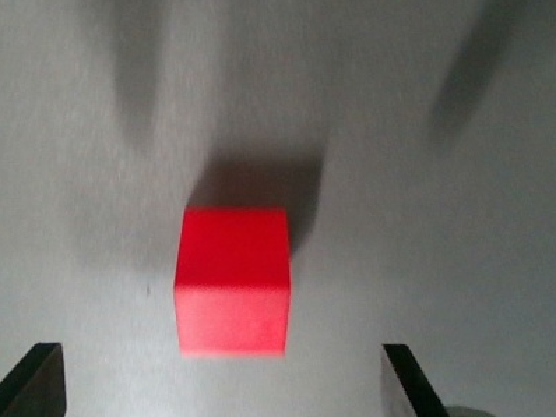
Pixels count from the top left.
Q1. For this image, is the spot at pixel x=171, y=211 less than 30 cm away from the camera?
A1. Yes.

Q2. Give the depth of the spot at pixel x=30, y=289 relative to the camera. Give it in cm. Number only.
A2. 21.2

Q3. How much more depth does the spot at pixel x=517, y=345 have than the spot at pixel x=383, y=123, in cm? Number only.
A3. 8.4

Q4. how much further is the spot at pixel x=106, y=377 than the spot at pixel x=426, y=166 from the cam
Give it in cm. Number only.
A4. 8.3

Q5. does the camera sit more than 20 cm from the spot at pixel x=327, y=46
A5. No.

